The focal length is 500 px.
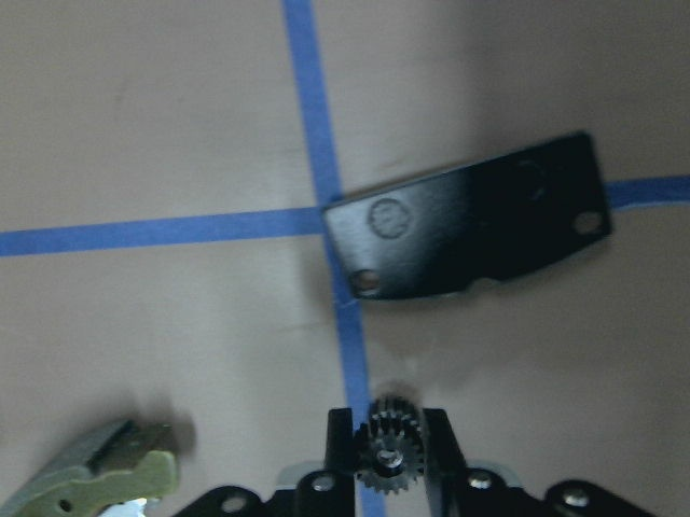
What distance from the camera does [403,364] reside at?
0.619 feet

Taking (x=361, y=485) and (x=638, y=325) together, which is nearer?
(x=638, y=325)

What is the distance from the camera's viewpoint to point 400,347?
0.187m

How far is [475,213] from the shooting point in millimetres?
163

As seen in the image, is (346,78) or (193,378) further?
(193,378)

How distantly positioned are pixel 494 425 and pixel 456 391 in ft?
0.066

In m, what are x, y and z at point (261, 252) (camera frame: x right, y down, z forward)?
(-0.033, -0.002, 0.185)

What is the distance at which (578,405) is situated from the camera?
0.184 m

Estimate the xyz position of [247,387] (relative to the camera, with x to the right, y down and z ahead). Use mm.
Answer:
(-41, 52, 199)

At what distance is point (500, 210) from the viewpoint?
162 millimetres

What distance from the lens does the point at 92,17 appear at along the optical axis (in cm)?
17.3

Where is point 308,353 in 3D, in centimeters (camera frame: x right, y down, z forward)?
(-1.6, 3.7, 19.3)

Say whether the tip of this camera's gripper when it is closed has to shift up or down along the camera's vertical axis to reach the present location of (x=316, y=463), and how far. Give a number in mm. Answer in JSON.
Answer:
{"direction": "down", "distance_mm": 26}

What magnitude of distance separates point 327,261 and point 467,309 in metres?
0.054

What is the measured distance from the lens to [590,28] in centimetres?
15.5

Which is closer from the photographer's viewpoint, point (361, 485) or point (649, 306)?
point (649, 306)

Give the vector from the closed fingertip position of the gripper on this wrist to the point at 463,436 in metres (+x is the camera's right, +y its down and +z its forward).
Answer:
(0.032, 0.011, 0.032)

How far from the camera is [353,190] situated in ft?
0.577

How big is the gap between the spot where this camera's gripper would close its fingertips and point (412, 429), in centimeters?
0.9

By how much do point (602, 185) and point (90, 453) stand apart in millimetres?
205

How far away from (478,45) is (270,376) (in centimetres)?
14.1

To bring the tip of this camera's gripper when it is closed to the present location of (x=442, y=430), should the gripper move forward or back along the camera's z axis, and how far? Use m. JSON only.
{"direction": "back", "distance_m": 0.020}

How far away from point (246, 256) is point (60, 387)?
0.102 meters

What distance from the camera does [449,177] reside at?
6.38 inches

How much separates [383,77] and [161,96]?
0.258ft
